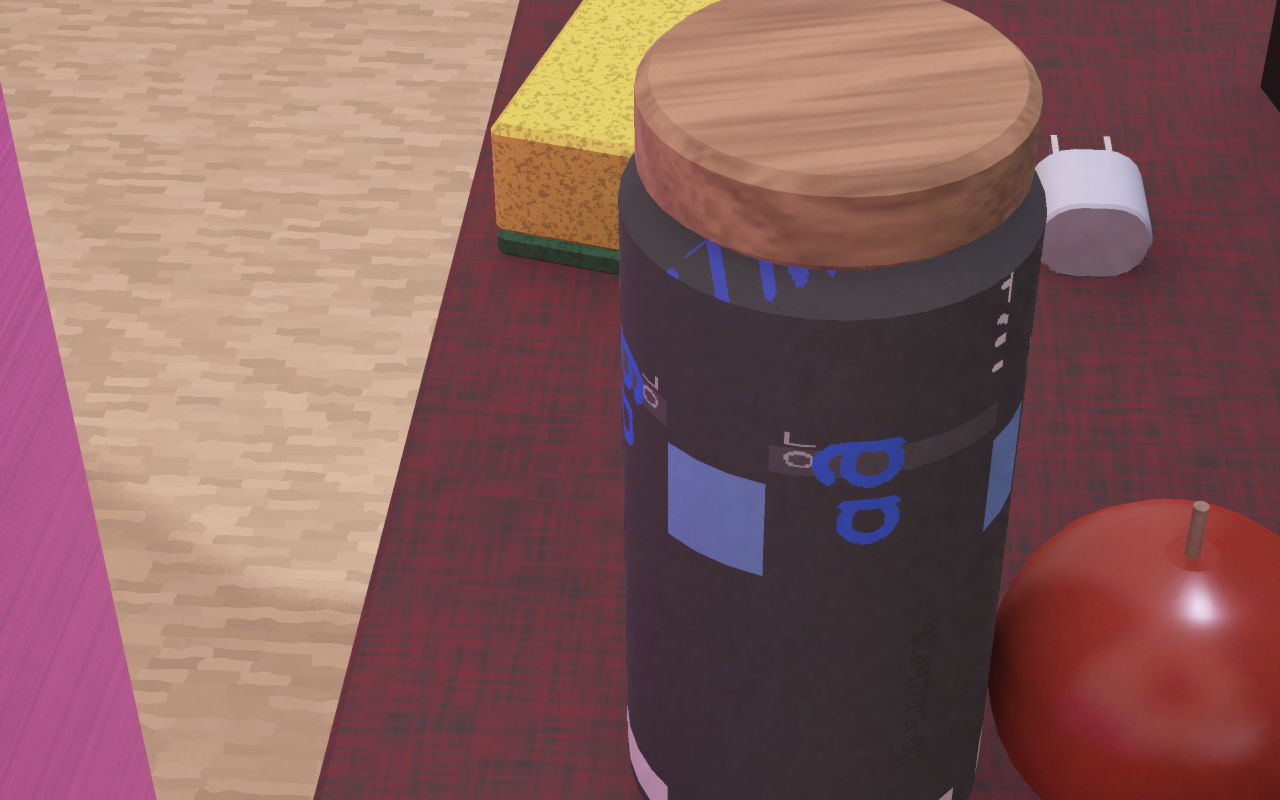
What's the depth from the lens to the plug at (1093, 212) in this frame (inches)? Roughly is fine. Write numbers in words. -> twenty inches
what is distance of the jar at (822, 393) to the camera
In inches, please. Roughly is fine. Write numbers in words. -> twelve inches
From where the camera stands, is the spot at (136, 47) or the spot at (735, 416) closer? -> the spot at (735, 416)
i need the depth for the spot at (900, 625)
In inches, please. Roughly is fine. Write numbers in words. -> thirteen inches
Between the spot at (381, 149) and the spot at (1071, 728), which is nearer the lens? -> the spot at (1071, 728)
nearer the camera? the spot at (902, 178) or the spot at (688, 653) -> the spot at (902, 178)
